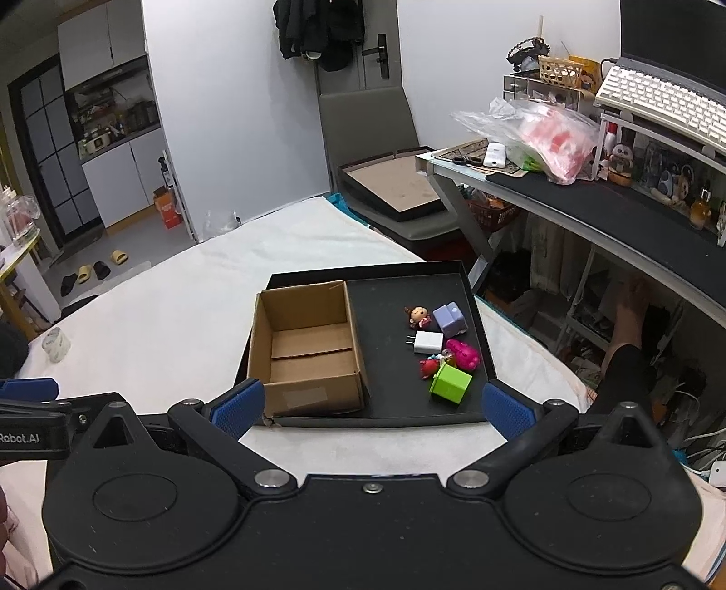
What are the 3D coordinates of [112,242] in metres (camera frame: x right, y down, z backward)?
(-2.093, -0.469, -2.111)

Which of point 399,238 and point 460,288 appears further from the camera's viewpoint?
point 399,238

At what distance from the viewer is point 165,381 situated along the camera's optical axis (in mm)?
534

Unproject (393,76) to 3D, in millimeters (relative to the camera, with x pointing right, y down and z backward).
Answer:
(86, -921, -1178)

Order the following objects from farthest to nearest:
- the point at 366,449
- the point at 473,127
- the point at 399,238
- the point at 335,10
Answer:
the point at 335,10
the point at 399,238
the point at 473,127
the point at 366,449

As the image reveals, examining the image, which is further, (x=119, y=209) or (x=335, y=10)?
(x=119, y=209)

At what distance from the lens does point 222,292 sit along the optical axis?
2.408 ft

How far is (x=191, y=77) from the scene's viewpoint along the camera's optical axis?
1.247 m

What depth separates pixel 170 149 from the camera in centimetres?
139.9

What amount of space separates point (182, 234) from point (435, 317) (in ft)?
6.752

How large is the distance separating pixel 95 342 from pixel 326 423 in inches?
25.81

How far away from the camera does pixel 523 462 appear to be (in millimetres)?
62

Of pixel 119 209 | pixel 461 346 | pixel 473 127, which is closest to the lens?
pixel 461 346

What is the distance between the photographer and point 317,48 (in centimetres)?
120.2

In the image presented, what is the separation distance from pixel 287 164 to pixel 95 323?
4.776 feet

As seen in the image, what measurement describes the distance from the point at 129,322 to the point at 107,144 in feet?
7.914

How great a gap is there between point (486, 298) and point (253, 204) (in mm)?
1435

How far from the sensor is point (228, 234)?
95.5cm

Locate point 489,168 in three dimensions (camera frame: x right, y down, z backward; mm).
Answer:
(221, -248, -576)

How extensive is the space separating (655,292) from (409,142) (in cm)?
102.2

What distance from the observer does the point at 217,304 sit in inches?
27.45

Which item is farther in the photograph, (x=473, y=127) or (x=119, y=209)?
(x=119, y=209)

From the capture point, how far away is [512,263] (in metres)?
1.003
